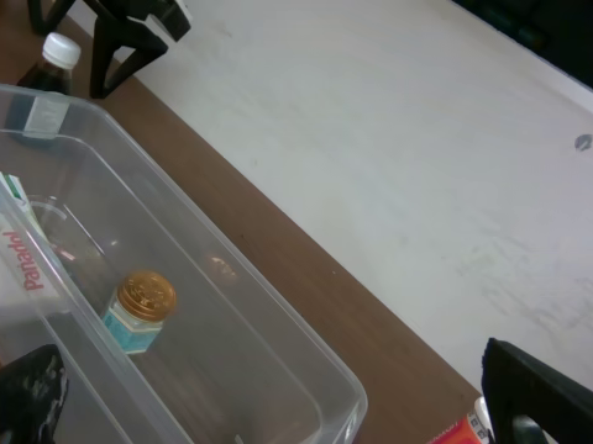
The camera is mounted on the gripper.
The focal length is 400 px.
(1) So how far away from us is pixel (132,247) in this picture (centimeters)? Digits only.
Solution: 33.0
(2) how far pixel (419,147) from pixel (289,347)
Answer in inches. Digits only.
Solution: 16.5
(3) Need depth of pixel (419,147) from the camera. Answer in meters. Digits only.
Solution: 0.597
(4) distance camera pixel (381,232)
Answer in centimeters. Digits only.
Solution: 63.5
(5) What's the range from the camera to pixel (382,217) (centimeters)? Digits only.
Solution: 63.1
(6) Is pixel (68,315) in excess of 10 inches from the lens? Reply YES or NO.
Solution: NO
